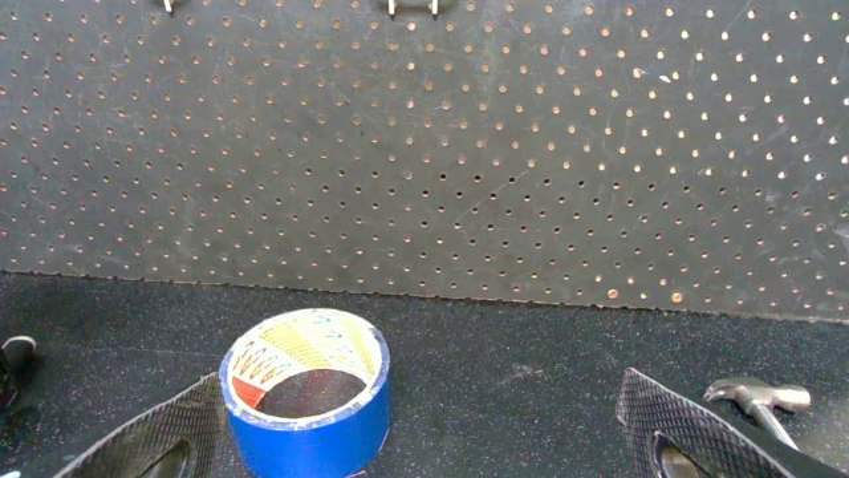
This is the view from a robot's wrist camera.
(1) Rotate the picture 270 degrees clockwise. Does the hammer located at (756, 396) end up below or above the tape roll located at (311, 340)?
Solution: Above.
(2) If you removed whichever of the hammer located at (756, 396) or the tape roll located at (311, 340) is further right in the image, which would remain?
Solution: The tape roll.
